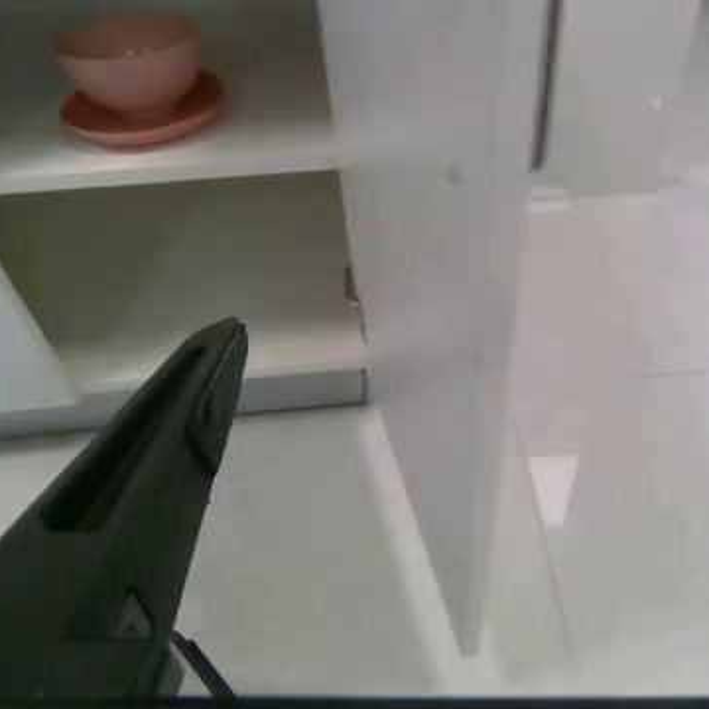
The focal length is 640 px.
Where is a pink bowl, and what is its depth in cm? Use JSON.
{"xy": [152, 62], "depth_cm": 62.4}
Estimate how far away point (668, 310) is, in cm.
104.5
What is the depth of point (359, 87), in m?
0.468
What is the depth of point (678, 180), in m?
1.304
